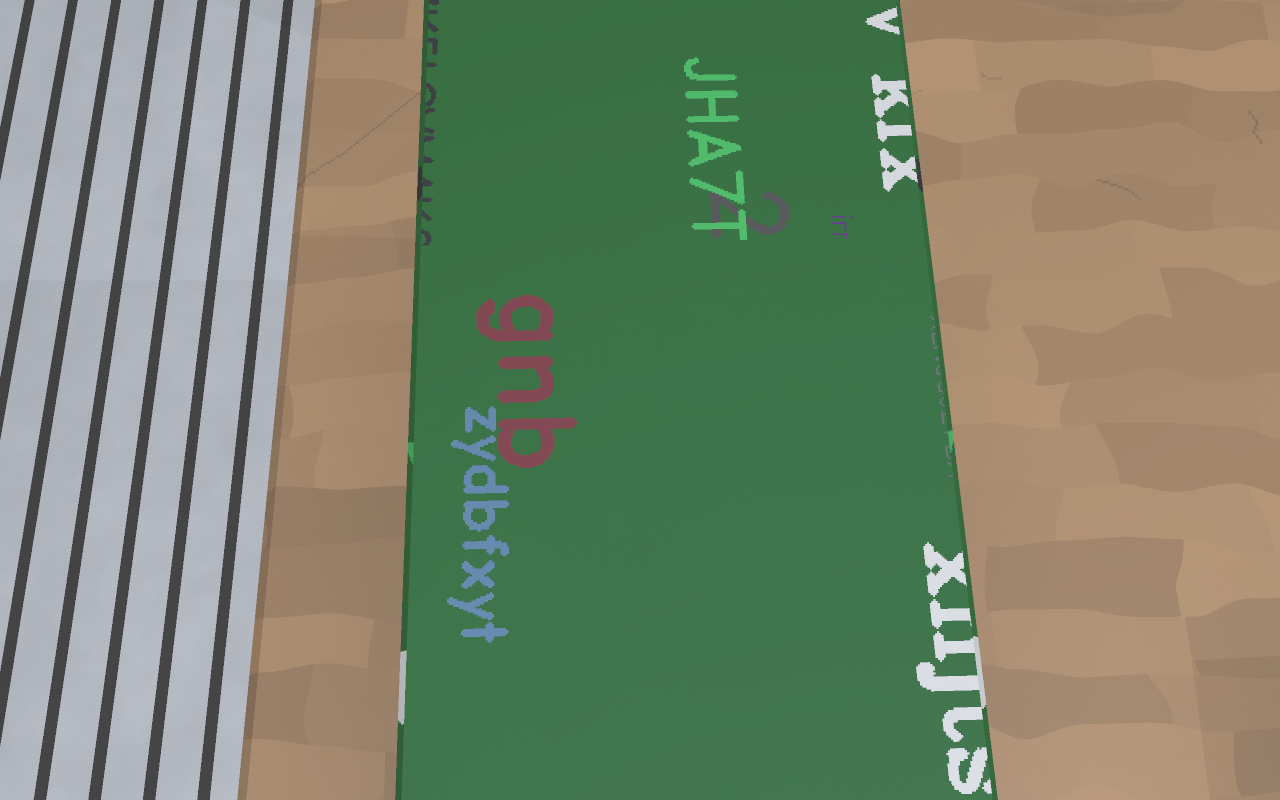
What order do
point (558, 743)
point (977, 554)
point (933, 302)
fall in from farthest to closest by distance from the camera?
1. point (977, 554)
2. point (933, 302)
3. point (558, 743)

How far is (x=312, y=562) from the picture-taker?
23.7cm

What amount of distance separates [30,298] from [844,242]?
3.172ft

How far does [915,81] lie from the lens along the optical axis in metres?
0.277

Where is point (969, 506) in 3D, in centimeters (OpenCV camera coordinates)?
(5.9, 1.9, 24.3)

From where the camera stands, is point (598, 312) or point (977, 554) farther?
point (977, 554)

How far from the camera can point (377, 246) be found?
261 millimetres

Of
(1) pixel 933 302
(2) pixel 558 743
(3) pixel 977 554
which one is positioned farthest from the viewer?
(3) pixel 977 554

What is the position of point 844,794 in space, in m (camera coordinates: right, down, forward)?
(0.022, 0.043, 0.147)

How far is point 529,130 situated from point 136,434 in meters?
0.869

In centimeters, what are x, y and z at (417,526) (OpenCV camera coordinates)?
(-2.6, 1.5, 15.8)

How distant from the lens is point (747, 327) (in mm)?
168

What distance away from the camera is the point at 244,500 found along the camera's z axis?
0.957 meters

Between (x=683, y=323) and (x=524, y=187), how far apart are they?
28mm

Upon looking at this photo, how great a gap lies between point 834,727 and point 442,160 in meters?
0.086

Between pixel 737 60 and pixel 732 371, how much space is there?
4.5cm

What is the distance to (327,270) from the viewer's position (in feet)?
0.848

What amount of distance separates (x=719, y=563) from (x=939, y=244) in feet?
0.415

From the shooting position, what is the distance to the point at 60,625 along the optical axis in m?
0.922

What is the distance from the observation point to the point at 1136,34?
28.2cm

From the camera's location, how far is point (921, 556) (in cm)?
15.8

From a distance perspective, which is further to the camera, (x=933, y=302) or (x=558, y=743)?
(x=933, y=302)
